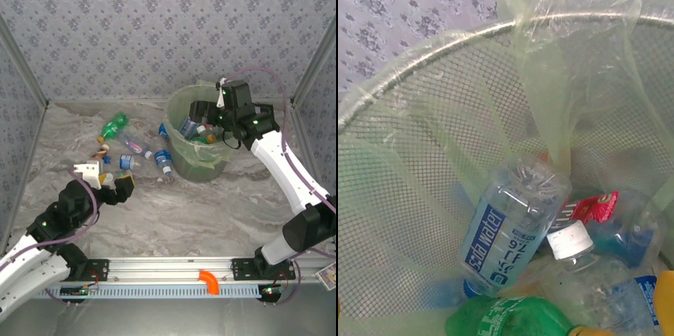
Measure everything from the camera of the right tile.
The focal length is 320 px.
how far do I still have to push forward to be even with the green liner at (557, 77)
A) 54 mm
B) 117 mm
B
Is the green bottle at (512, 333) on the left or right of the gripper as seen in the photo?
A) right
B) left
A
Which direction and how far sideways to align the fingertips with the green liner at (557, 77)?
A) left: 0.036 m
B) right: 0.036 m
B
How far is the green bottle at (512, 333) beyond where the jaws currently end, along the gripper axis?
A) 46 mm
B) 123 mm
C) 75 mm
C
